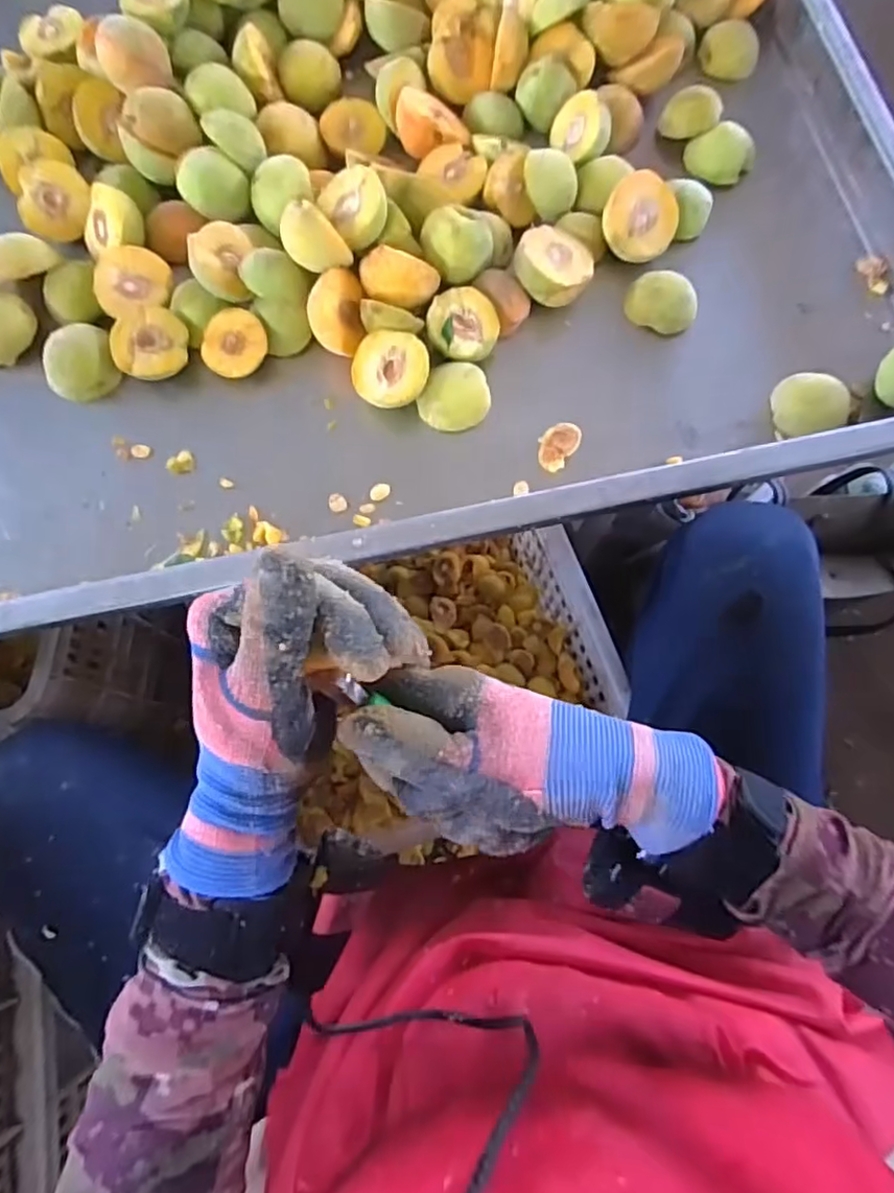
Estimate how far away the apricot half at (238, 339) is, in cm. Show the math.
Edge pixels: (233, 307), (233, 380)
True size ≈ 5.7 cm
Size in the image = 380 − 307 = 73 px
Focal length ≈ 660 px
Depth = focal length × true size ÷ size in the image = 660 × 5.7 ÷ 73 = 51.5 cm
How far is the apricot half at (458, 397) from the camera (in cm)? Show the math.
Edge pixels: (416, 401), (491, 401)
True size ≈ 5.8 cm
Size in the image = 491 − 416 = 75 px
Depth = focal length × true size ÷ size in the image = 660 × 5.8 ÷ 75 = 51.0 cm
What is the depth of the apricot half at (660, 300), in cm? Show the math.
Edge pixels: (624, 303), (698, 303)
True size ≈ 6.0 cm
Size in the image = 698 − 624 = 74 px
Depth = focal length × true size ÷ size in the image = 660 × 6.0 ÷ 74 = 53.5 cm
